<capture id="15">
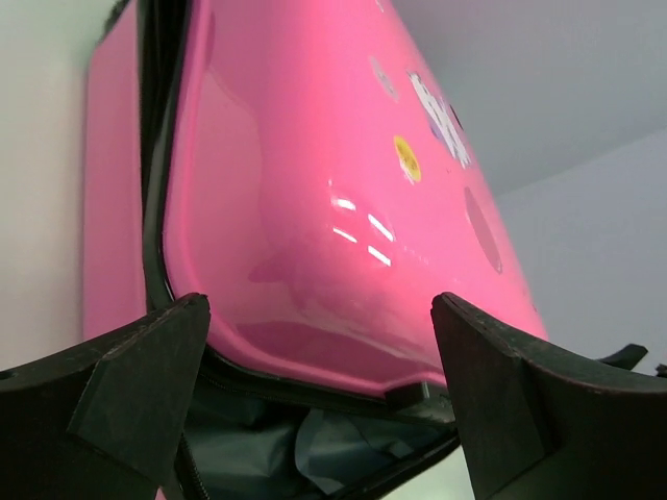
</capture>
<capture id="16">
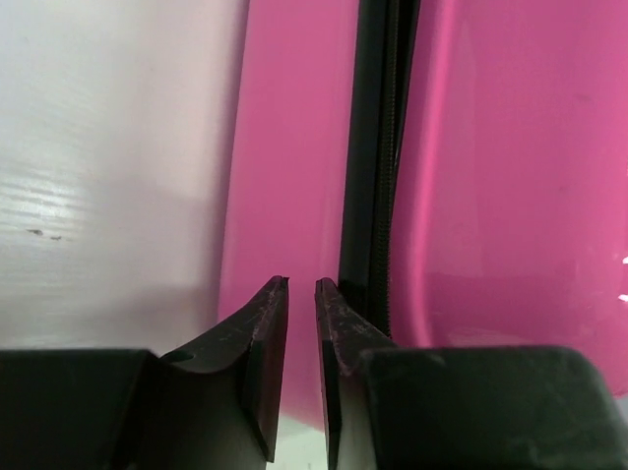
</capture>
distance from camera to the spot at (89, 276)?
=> 16.5 centimeters
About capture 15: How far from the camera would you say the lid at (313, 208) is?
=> 15.9 centimeters
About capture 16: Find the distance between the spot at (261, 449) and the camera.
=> 9.0 centimeters
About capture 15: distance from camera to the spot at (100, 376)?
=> 8.2 centimeters
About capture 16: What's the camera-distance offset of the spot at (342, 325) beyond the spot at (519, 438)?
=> 6.4 centimeters
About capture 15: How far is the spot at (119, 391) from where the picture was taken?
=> 8.9 centimeters
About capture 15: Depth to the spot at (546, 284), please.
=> 85.2 centimeters
